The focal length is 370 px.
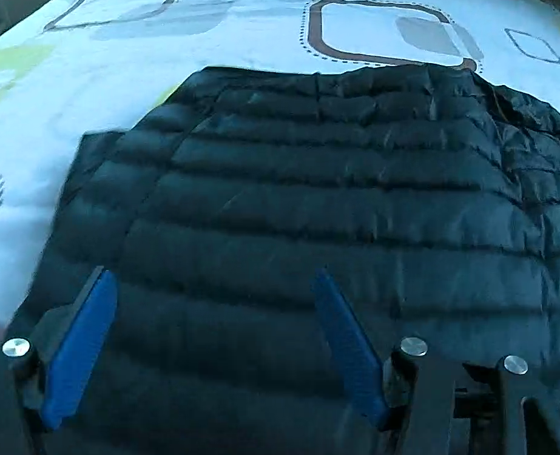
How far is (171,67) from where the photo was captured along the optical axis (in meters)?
0.367

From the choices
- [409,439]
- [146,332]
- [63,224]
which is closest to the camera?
[409,439]

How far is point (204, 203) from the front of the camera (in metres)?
0.200

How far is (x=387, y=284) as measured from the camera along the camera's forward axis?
171 mm

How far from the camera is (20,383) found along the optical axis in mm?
58

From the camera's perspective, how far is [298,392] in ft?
0.485

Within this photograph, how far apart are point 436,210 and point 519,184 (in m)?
0.084

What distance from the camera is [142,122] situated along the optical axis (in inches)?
9.41

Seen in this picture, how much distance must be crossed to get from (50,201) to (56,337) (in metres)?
0.212

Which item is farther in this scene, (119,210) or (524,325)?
(119,210)

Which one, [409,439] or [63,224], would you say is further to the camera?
[63,224]

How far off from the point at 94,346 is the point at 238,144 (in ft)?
0.537

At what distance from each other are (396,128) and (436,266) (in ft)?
0.331

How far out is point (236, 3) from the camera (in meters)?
0.501

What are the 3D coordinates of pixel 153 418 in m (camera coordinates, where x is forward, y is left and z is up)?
(0.137, 0.049, -0.082)

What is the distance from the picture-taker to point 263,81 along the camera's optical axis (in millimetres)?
266

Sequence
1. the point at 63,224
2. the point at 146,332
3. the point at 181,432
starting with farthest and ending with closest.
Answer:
1. the point at 63,224
2. the point at 146,332
3. the point at 181,432

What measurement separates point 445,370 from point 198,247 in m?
0.138

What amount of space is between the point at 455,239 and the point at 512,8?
0.759 metres

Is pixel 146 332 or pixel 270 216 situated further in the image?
pixel 270 216

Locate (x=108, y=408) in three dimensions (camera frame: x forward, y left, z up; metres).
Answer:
(0.137, 0.070, -0.081)

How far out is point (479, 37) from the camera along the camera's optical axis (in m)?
0.468

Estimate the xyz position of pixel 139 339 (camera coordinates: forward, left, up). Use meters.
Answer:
(0.157, 0.062, -0.053)
